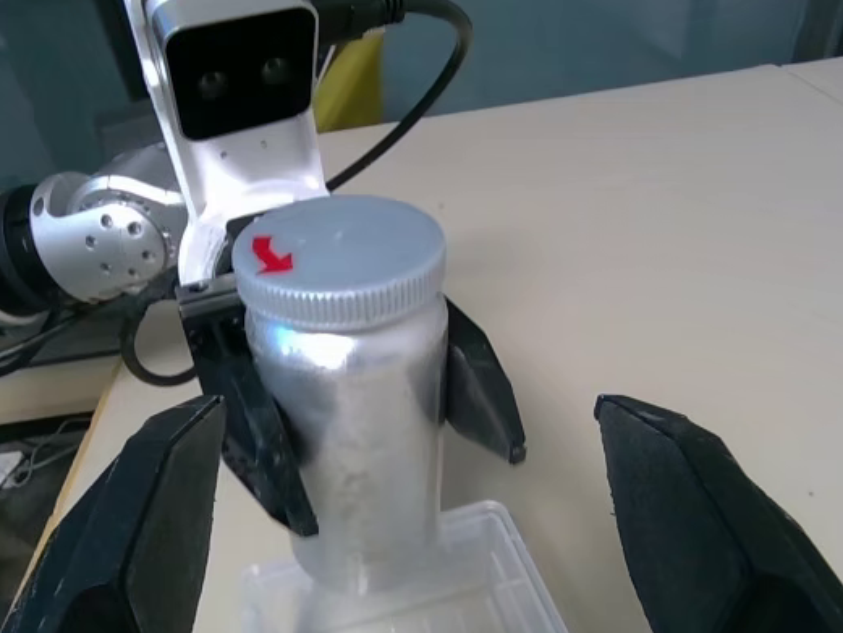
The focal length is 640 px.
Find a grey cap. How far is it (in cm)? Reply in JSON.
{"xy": [335, 261], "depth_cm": 14.0}
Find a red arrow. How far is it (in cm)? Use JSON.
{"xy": [275, 264], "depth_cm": 14.1}
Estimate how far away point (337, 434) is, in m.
0.158
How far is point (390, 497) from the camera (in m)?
0.174
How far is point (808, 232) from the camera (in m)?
0.445
